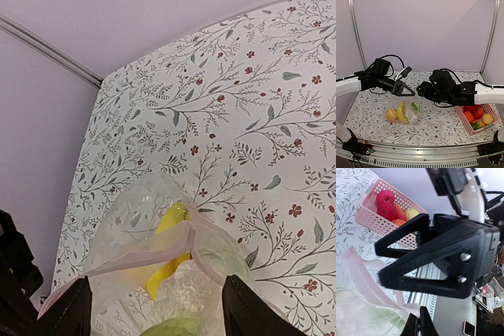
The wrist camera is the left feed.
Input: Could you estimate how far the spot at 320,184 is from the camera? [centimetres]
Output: 26.0 centimetres
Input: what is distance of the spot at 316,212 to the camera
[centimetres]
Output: 25.3 centimetres
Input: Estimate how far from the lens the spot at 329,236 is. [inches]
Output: 9.2 inches
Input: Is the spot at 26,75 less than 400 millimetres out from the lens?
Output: nope
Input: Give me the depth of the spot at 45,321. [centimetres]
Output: 5.7 centimetres
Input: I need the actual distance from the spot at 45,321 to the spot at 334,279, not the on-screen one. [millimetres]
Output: 290 millimetres
